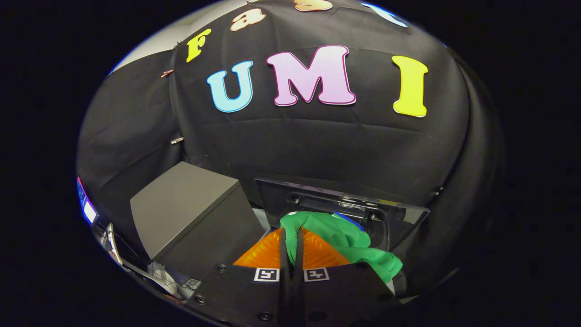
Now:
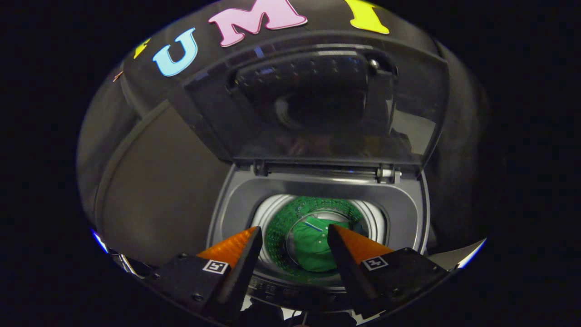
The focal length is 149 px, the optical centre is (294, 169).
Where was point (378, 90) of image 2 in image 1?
[368, 226]
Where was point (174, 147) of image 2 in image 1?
[233, 212]
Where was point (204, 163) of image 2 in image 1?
[249, 223]
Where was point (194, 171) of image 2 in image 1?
[240, 228]
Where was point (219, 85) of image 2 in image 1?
[280, 194]
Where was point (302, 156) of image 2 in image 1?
hidden
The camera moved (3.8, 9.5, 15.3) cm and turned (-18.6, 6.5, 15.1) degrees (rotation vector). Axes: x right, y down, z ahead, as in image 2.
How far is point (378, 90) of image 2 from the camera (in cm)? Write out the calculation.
Same point in image 1: (368, 226)
Lens distortion: too large to triangulate
Depth by eye ≈ 11.2 cm
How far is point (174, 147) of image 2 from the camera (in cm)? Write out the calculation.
Same point in image 1: (233, 212)
Lens distortion: too large to triangulate
Depth by eye ≈ 19.3 cm
